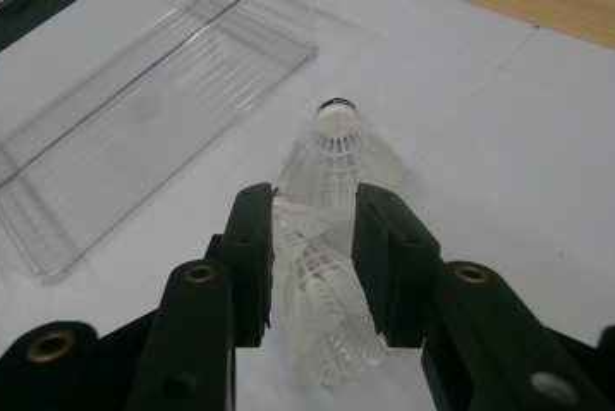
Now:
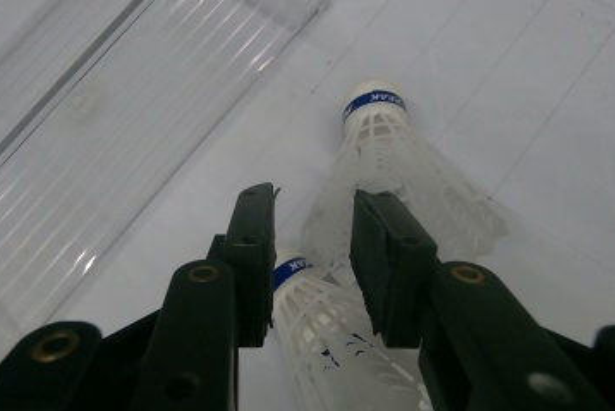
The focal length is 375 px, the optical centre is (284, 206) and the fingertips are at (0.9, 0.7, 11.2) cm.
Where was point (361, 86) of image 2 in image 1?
[329, 96]
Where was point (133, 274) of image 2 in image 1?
[166, 214]
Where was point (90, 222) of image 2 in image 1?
[137, 178]
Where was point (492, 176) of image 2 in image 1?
[413, 157]
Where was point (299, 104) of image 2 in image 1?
[291, 113]
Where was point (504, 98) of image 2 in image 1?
[423, 113]
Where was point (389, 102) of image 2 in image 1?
[344, 104]
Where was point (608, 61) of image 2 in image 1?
[489, 95]
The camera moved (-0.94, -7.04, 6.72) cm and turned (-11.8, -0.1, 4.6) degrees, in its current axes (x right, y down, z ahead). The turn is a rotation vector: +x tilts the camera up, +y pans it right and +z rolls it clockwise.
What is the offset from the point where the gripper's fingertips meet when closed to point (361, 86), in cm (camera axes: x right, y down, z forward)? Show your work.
Match in image 1: (329, 96)
Lens distortion: small
Corrected for the turn = (329, 96) rotated by (11.8, 0.1, -4.6) degrees = (321, 2)
Disparity in y = 2 − 86 = -84 px
Pixels from centre = 2 − 206 = -204 px
Depth = (focal length × move down − pixels from centre × move ahead) ÷ disparity = (375 × (-7.04) − (-204) × 6.72) ÷ (-84) = (-2640 − (-1370.88)) ÷ (-84) = -1269.12 ÷ (-84) = 15.1 cm
Right of the camera = (x − centre x) × depth ÷ focal length = (361 − 284) × 15.1 ÷ 375 = 3.1 cm
Down from the camera = (y − centre y) × depth ÷ focal length = (86 − 206) × 15.1 ÷ 375 = -4.8 cm
Offset = (right, down, depth) − fingertips = (3.1, -4.8, 15.1) − (0.9, 0.7, 11.2) = (2.2, -5.5, 3.9) cm
Between the fingers? no
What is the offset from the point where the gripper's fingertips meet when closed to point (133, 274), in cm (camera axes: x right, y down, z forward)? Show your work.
Match in image 1: (166, 214)
Lens distortion: small
Corrected for the turn = (166, 214) rotated by (11.8, 0.1, -4.6) degrees = (163, 146)
Disparity in y = 146 − 274 = -128 px
Pixels from centre = 146 − 206 = -60 px
Depth = (focal length × move down − pixels from centre × move ahead) ÷ disparity = (375 × (-7.04) − (-60) × 6.72) ÷ (-128) = (-2640 − (-403.2)) ÷ (-128) = -2236.8 ÷ (-128) = 17.5 cm
Right of the camera = (x − centre x) × depth ÷ focal length = (133 − 284) × 17.5 ÷ 375 = -7.0 cm
Down from the camera = (y − centre y) × depth ÷ focal length = (274 − 206) × 17.5 ÷ 375 = 3.2 cm
Offset = (right, down, depth) − fingertips = (-7.0, 3.2, 17.5) − (0.9, 0.7, 11.2) = (-7.9, 2.5, 6.3) cm
Between the fingers? no
